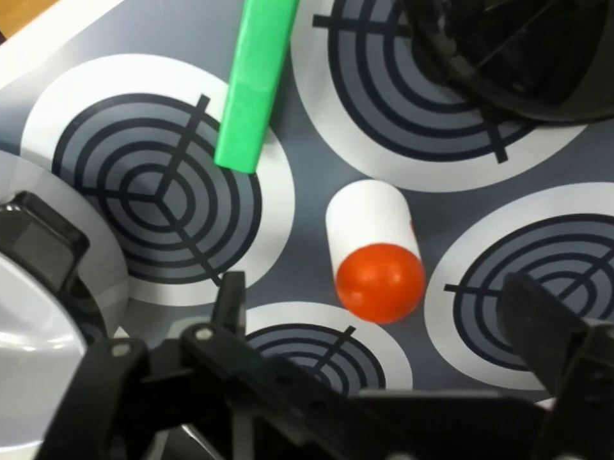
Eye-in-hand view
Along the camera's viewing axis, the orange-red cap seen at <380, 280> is 14 centimeters out.
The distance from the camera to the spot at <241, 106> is 15 centimeters.
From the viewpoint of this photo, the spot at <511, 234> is 20 centimeters away.
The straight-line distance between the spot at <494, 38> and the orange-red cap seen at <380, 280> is 9 centimeters.
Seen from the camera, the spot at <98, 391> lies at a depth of 9 centimeters.
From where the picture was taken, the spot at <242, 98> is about 15 centimeters away.
